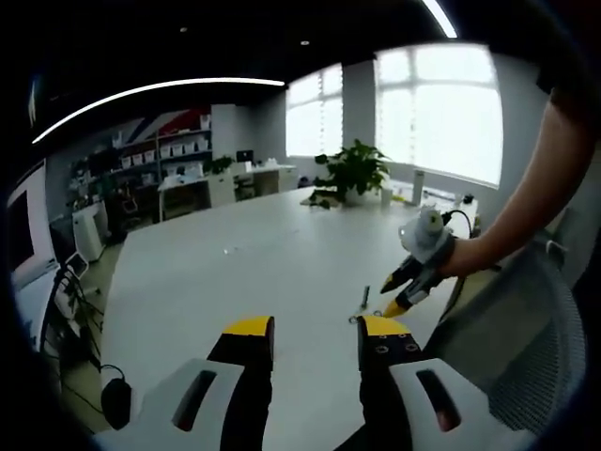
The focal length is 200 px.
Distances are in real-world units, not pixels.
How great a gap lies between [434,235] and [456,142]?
8.009ft

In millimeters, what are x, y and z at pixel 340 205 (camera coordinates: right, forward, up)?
(148, 1086, 134)

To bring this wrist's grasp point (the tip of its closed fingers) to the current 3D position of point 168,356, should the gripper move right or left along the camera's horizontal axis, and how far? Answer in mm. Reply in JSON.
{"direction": "left", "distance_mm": 263}

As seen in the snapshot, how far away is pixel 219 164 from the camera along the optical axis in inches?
119.96

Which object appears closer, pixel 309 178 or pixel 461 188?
pixel 461 188

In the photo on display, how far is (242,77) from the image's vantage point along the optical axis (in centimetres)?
317.0

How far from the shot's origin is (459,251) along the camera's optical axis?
0.24 metres

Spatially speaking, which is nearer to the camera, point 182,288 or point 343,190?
point 182,288

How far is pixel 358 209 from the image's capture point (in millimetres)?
1013

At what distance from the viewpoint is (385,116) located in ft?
7.82

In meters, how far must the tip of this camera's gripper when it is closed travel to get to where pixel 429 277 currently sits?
0.23

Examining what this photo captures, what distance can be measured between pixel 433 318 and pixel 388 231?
458 millimetres

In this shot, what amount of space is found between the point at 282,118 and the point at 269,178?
1849 mm

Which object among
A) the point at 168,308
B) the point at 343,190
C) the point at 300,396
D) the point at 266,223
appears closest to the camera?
the point at 300,396

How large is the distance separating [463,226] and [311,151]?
11.376ft

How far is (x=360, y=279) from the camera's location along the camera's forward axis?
478 mm

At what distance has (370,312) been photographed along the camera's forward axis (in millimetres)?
372

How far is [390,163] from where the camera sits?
2.56m

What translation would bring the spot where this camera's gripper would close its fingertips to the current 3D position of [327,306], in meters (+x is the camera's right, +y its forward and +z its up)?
(0.031, 0.271, -0.111)

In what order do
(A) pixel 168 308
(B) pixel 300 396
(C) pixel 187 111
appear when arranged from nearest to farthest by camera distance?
(B) pixel 300 396, (A) pixel 168 308, (C) pixel 187 111

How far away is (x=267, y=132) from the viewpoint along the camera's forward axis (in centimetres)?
479.0

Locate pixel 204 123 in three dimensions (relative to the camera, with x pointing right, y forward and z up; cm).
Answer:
(-286.2, 409.5, 277.4)

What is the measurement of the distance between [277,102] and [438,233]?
5.20 meters

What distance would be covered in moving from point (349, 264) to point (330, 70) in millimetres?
3880

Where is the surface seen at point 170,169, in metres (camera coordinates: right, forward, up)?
(-3.610, 3.900, 1.513)

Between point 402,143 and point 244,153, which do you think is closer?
point 402,143

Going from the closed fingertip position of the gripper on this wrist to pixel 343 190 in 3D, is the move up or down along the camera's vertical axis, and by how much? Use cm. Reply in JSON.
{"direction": "up", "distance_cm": 24.5}
